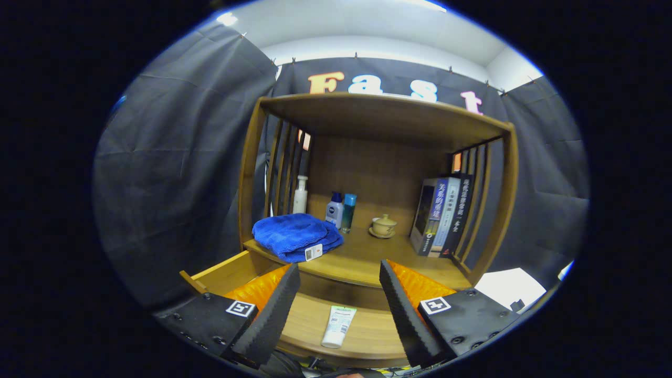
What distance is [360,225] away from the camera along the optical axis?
66.2cm

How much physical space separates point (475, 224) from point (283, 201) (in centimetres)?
55.8

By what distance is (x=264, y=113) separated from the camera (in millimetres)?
344

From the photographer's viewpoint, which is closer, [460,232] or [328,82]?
[460,232]

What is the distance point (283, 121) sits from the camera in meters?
0.434

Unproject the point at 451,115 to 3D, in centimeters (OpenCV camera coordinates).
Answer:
(22.4, -18.7, 25.6)

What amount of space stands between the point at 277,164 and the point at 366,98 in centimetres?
32.4

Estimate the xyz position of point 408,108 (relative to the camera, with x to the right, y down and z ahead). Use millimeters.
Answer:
(136, -202, 284)

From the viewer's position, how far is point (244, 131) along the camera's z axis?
0.915 metres

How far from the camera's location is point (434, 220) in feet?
1.354

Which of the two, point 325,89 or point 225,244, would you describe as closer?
point 225,244

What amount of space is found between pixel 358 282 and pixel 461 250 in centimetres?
30.2

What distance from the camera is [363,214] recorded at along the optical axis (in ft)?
2.152

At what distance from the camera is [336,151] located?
25.75 inches

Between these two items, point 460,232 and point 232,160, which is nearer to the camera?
point 460,232

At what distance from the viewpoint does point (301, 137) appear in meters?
0.553

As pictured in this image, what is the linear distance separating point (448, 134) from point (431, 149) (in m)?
0.196

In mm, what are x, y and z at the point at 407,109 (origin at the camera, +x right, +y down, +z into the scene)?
(136, -201, 288)

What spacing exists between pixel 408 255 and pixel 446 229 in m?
0.136

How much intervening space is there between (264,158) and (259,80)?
71.6 cm

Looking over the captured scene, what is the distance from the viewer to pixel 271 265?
0.438m

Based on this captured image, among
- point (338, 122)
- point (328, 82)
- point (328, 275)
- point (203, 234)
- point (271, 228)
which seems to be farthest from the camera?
point (328, 82)

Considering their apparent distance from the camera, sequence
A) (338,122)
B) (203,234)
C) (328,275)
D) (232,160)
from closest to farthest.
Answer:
(328,275), (338,122), (203,234), (232,160)
